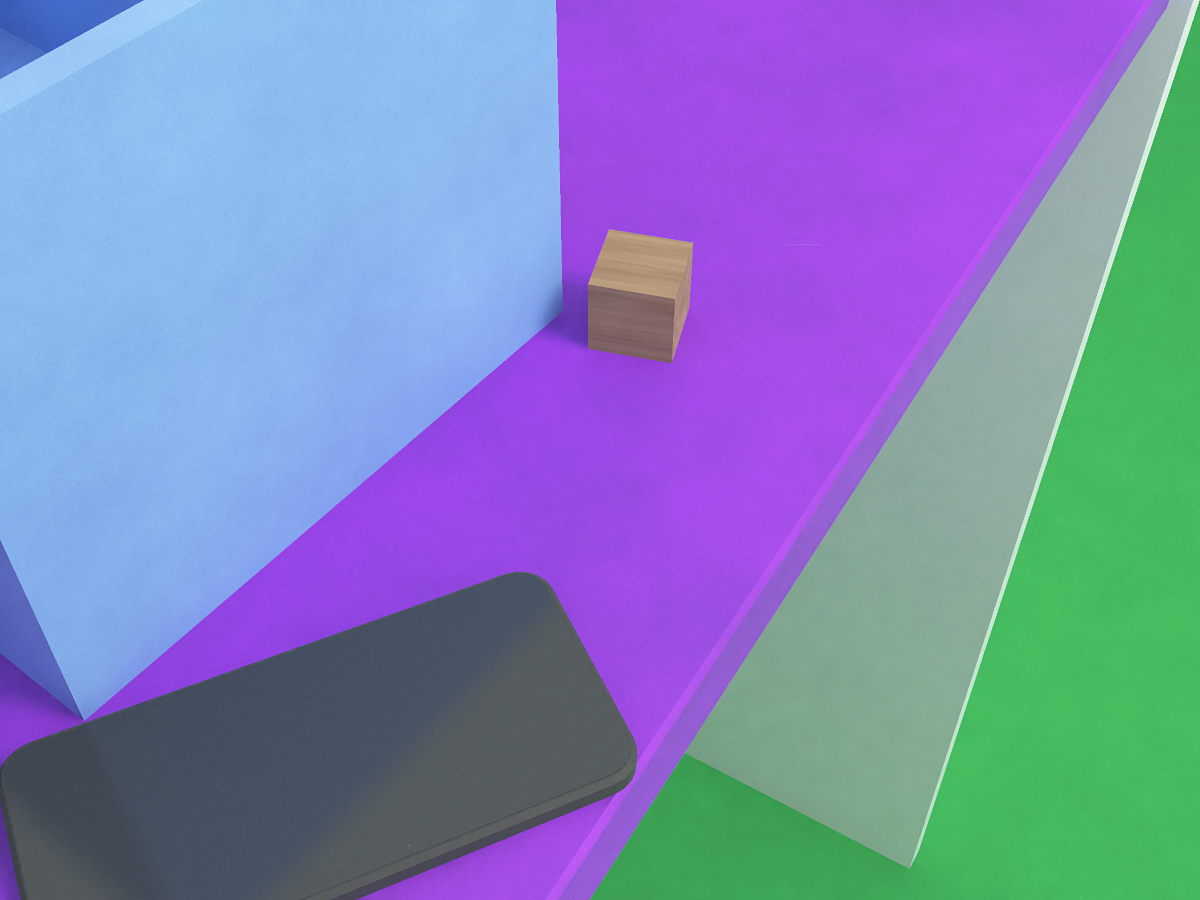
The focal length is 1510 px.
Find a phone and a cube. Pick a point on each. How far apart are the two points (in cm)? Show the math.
Phone: pixel (327, 761), depth ≈ 37.6 cm
Cube: pixel (639, 295), depth ≈ 46.6 cm
Gap across the image ≈ 14.9 cm
Depth gap = 46.6 − 37.6 = 9.0 cm
Distance = √(gap across the image² + depth gap²) = √(14.9² + 9.0²) = 17.4 cm
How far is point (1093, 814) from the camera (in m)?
1.313
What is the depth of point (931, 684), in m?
1.095
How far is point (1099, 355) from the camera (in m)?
1.700
